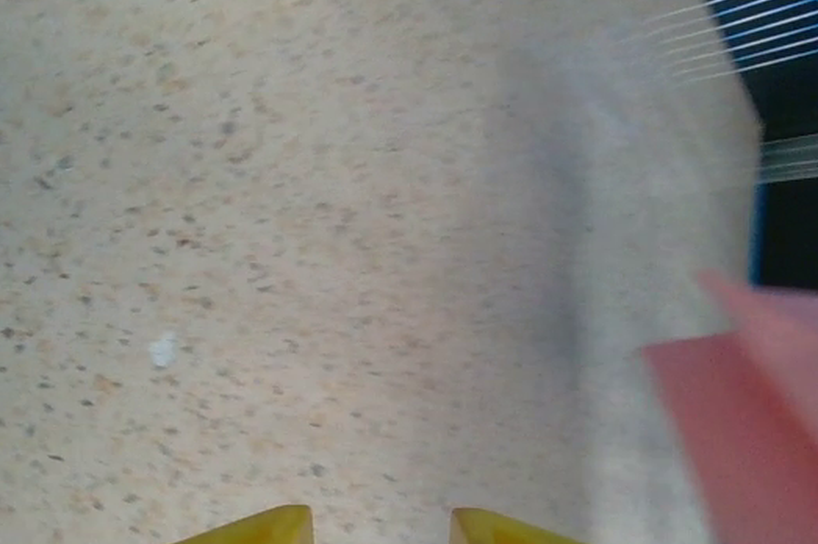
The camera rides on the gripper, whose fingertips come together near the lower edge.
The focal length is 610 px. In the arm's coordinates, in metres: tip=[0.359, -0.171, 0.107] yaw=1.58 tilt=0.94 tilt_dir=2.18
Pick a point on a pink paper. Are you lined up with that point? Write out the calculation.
Pink paper: at (779, 458)
Where the gripper would land if lowered straight down: (101, 446)
Error right in the picture ≈ 0.226 m
Error up in the picture ≈ -0.025 m
Picture right, in the arm's axes = (cos(yaw), sin(yaw)) = (cos(1.58), sin(1.58)) = (-0.009, 1.000)
Picture up, in the arm's axes = (-sin(yaw), cos(yaw)) = (-1.000, -0.009)
Move = error right * picture right + error up * picture up = 0.226 * (-0.009, 1.000) + (-0.025) * (-1.000, -0.009) = (0.023, 0.226) m
Goal = tip + move = (0.359, -0.171) + (0.023, 0.226) = (0.382, 0.055) m
Length of the move = sqrt(0.023^2 + 0.226^2) = 0.227 m
Lined up (within 0.02 m)? 0.227 >= 0.02, so no
